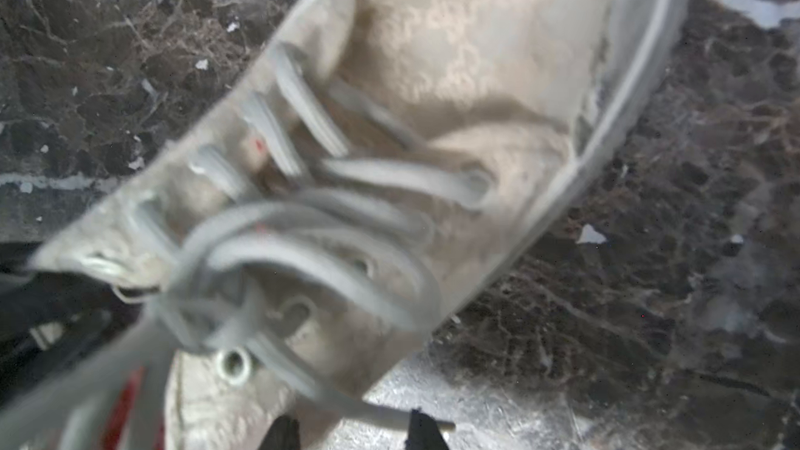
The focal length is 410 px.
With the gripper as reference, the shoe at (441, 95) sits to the right.
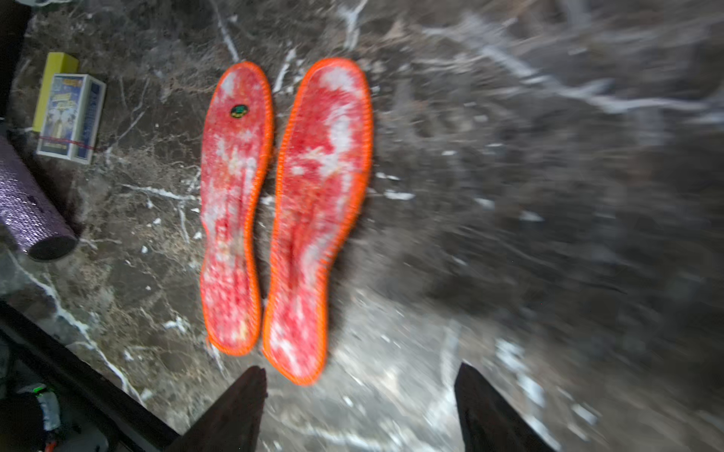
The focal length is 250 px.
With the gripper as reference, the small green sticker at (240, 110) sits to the left.
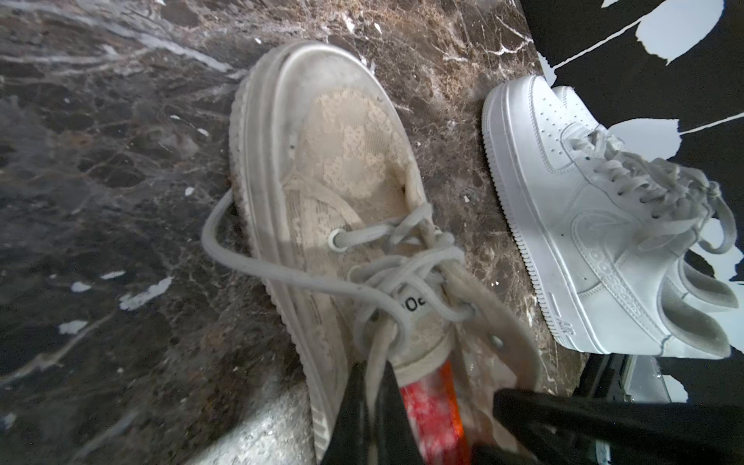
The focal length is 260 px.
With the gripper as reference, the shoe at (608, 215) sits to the right.
